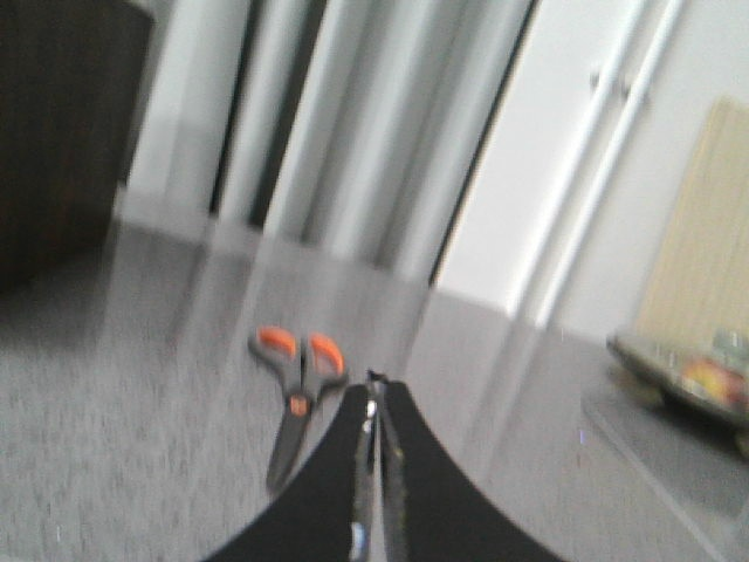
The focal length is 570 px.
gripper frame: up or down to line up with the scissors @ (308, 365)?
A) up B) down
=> B)
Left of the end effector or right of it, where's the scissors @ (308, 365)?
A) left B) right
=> A)
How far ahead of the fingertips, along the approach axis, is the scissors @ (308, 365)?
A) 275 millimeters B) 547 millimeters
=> A)
